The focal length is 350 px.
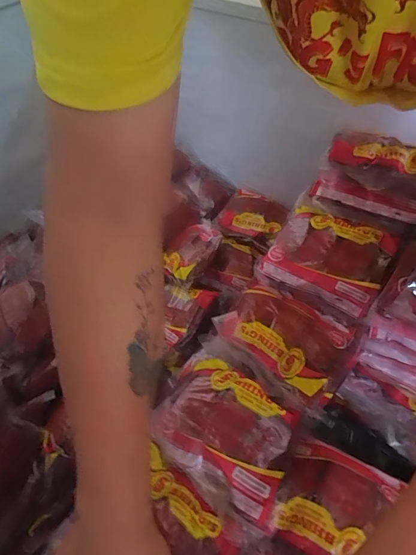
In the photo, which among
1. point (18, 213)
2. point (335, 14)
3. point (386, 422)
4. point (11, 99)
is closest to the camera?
point (335, 14)

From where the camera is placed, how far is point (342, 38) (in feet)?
0.784

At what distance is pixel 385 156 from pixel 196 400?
0.312 meters

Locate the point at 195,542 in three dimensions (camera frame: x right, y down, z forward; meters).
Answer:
(-0.010, 0.208, 0.277)

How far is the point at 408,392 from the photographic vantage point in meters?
0.393

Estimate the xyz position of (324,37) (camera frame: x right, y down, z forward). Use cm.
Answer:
(7.9, -16.2, 23.8)

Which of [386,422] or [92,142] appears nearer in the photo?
[92,142]

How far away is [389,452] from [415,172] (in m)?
0.387

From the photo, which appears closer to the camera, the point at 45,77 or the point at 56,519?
the point at 45,77

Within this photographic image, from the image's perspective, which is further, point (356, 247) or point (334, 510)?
point (356, 247)

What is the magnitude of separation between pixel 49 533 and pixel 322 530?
0.965 ft

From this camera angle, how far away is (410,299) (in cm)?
29.5

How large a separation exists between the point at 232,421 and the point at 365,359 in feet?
0.582

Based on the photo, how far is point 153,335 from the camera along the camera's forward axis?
0.818 ft

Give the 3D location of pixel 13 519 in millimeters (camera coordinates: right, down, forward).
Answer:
(-203, 252, 368)

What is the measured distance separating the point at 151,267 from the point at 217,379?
15.2cm

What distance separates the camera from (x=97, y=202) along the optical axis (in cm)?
23.3

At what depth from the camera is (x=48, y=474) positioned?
38.4 cm

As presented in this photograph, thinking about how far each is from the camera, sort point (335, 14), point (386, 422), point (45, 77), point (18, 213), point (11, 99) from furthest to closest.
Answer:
point (18, 213)
point (11, 99)
point (386, 422)
point (335, 14)
point (45, 77)

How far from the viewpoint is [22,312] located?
432 millimetres

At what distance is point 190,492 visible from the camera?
0.303 meters

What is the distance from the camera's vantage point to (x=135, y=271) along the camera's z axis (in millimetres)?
237

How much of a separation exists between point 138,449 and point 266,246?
0.363 m
